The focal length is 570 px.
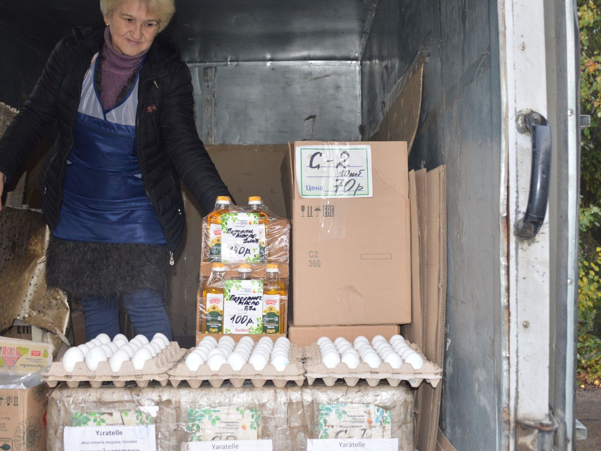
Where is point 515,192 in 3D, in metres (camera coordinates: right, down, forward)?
(0.51, -0.08, 1.33)

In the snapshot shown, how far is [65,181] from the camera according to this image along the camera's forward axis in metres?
2.37

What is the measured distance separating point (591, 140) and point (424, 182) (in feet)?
15.1

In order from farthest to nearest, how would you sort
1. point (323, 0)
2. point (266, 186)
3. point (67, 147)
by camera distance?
point (266, 186) → point (323, 0) → point (67, 147)

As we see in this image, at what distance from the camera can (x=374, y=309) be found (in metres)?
2.04

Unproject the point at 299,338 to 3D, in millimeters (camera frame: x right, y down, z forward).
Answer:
(-3, 407, 2063)

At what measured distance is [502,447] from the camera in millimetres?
1351

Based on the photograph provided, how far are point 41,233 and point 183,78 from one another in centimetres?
133

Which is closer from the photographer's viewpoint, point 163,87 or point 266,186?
point 163,87

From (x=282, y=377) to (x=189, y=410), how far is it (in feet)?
0.89

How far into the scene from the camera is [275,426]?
1.60 m

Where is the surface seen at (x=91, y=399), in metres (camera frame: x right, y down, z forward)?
(-0.57, 0.48, 1.62)

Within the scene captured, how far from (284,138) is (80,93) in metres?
2.64

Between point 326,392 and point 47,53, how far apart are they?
370cm

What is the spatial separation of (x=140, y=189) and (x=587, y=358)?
4.54 m

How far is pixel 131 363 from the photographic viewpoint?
1.64 meters

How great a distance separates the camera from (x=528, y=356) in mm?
1321

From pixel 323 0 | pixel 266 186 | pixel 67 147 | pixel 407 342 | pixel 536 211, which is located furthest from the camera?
pixel 266 186

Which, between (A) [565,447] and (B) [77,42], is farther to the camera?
(B) [77,42]

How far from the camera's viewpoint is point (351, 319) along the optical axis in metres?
2.05

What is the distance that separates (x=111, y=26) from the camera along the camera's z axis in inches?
87.3

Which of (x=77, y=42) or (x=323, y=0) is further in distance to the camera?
(x=323, y=0)

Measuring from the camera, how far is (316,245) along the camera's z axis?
81.3 inches
